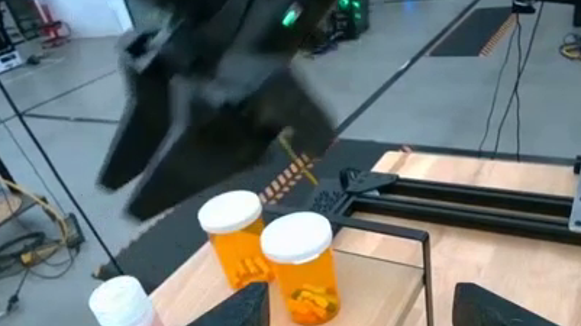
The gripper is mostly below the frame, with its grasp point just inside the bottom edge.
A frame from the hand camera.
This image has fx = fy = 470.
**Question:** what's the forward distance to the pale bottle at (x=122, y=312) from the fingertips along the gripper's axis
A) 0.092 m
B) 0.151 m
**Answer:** B) 0.151 m

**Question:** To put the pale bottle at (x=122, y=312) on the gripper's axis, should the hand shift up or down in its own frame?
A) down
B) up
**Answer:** A) down

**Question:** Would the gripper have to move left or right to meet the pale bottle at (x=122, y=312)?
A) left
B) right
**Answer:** A) left

